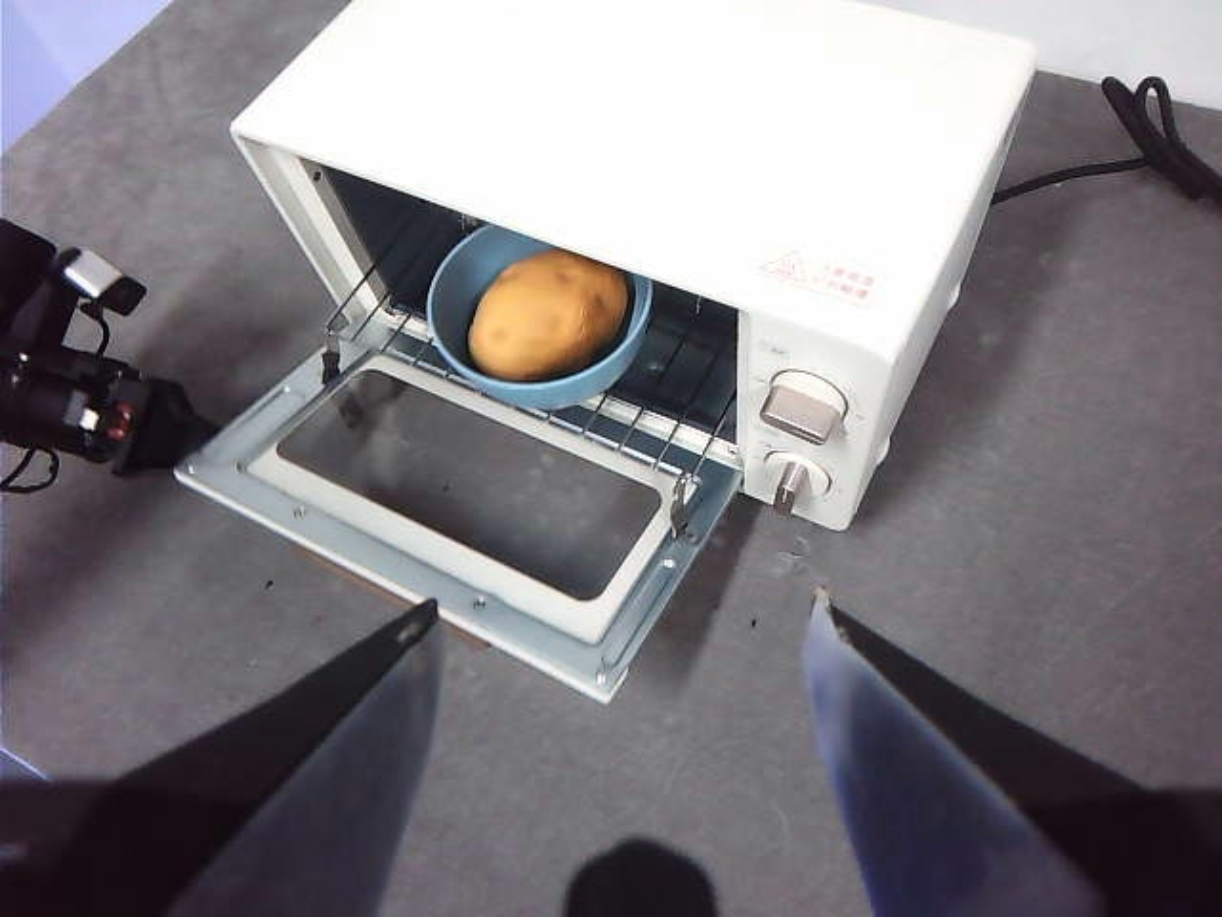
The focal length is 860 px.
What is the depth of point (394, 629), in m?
0.114
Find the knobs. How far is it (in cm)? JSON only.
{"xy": [800, 405], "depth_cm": 38.6}
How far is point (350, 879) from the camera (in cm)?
9.7
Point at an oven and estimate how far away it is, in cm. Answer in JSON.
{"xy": [648, 230], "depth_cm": 38.1}
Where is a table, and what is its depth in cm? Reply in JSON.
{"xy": [1068, 575], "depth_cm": 49.7}
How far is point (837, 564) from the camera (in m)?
0.514
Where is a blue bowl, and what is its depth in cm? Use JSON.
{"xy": [545, 394], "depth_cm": 42.1}
